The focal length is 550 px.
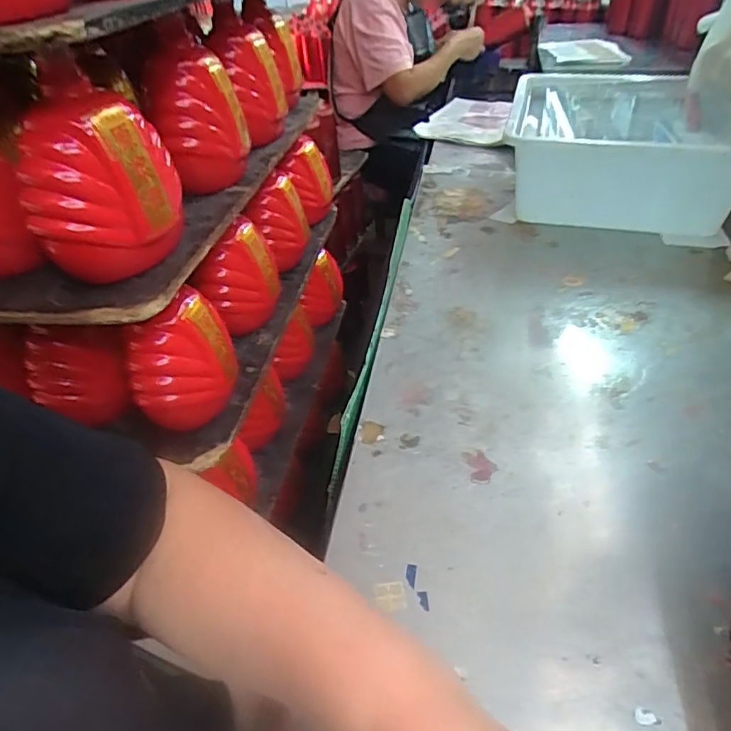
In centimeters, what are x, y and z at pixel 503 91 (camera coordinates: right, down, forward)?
(35.8, -71.0, 142.1)

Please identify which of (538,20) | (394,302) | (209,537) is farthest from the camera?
(538,20)

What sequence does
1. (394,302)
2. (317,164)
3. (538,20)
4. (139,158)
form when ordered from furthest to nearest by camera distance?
(538,20)
(317,164)
(394,302)
(139,158)

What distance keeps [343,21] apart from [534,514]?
1194mm

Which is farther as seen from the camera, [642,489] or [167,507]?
[642,489]

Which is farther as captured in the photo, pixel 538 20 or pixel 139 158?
pixel 538 20

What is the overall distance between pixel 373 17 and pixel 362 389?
0.917 meters

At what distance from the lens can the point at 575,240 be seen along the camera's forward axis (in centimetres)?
87.7

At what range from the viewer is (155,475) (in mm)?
325

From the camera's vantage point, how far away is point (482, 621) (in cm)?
39.5

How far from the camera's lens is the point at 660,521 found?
46.4cm

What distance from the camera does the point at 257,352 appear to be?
25.66 inches

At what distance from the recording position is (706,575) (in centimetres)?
42.3

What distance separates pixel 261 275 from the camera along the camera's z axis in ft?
2.105

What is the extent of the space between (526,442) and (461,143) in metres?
0.889

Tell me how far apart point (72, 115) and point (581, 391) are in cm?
52.3

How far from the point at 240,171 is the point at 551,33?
1.188 m

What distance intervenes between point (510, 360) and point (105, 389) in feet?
1.432

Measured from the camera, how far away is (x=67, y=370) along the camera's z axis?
1.664 ft

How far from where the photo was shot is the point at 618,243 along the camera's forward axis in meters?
0.868

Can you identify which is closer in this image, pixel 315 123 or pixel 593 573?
pixel 593 573

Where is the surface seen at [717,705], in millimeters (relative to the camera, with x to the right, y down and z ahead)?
(227, 220, 353)

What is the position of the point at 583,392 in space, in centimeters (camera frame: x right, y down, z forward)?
(23.6, 3.0, 59.3)
